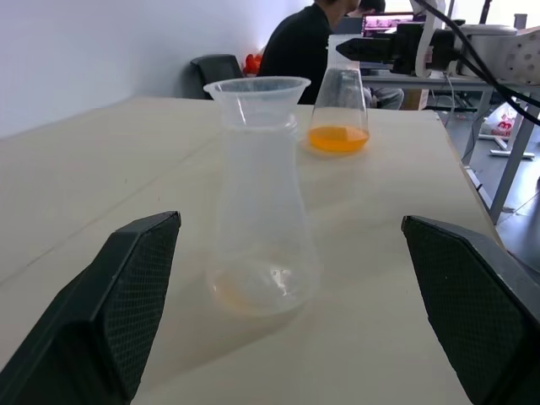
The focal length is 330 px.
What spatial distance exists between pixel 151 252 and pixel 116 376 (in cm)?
2.6

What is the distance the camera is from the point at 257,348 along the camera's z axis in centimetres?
19.2

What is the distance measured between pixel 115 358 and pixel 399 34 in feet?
1.237

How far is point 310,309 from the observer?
0.717ft

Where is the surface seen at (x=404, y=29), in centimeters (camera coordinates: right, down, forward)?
(13.6, -17.7, 33.3)

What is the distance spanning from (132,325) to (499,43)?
0.378 meters

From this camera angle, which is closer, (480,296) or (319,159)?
(480,296)

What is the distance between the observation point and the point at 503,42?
11.85 inches

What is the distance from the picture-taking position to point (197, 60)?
104.9cm

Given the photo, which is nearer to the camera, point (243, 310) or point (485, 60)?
point (243, 310)

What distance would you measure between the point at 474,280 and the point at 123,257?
7.1 cm

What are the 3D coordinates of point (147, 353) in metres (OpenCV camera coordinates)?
(-0.028, 0.034, 0.076)

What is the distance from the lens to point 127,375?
65 mm

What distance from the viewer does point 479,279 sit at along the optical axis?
0.218 ft

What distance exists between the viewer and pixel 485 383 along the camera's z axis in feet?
0.212

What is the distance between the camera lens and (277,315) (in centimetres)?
21.4

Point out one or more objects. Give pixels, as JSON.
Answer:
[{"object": "seated person", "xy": [308, 46]}]

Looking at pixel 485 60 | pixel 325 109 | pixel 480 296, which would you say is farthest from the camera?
pixel 325 109
